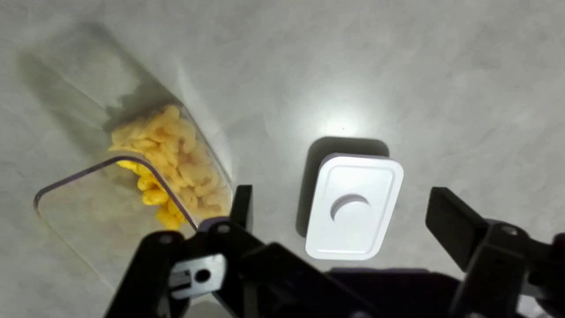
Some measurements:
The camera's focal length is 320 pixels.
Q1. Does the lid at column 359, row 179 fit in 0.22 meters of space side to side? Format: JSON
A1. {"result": true}

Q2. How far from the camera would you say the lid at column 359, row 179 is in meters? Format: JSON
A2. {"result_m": 0.396}

